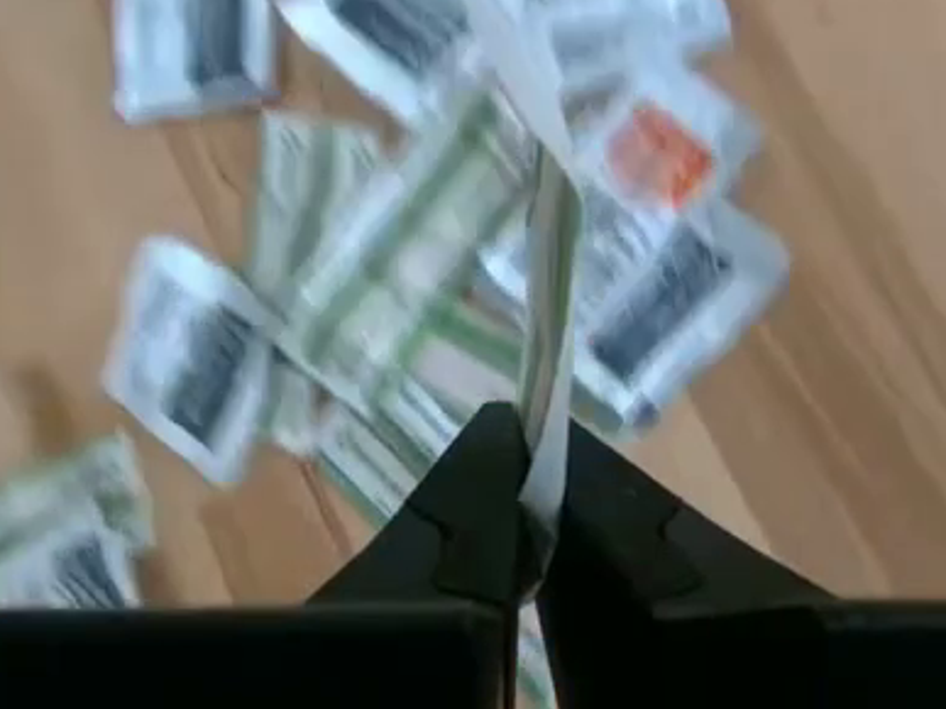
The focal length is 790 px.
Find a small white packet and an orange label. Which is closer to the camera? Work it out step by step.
Small white packet: at (184, 377), depth ≈ 21.4 cm
Orange label: at (663, 162), depth ≈ 17.4 cm
Depths: 17.4 < 21.4
Closer to the camera: orange label
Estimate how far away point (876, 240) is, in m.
0.161
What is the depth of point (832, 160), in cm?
16.5
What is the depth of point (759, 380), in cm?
16.8
